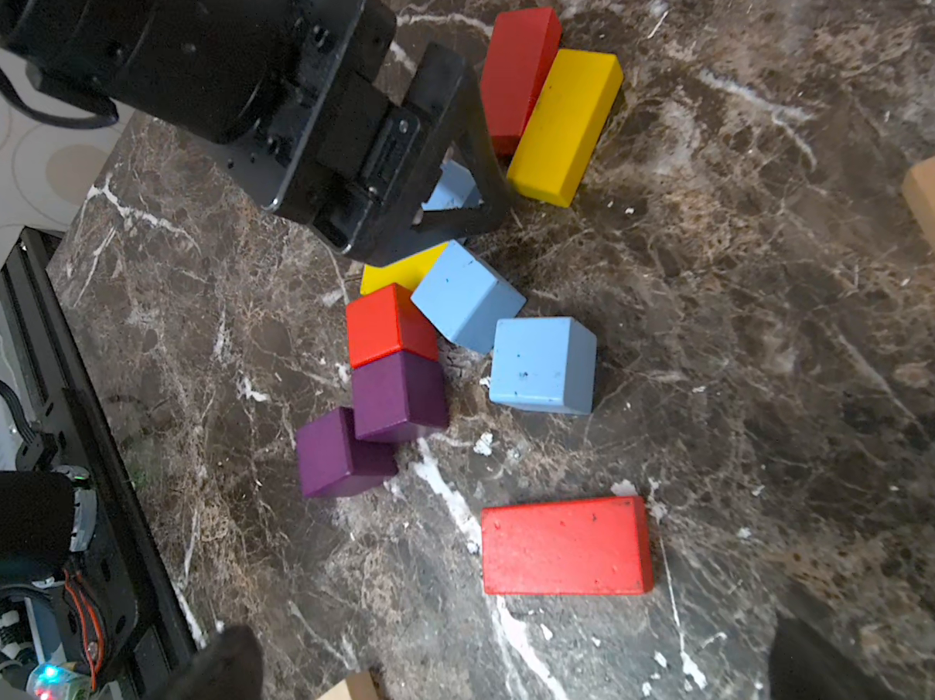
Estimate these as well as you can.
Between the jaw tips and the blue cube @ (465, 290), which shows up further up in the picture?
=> the blue cube @ (465, 290)
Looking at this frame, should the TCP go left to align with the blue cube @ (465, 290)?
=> yes
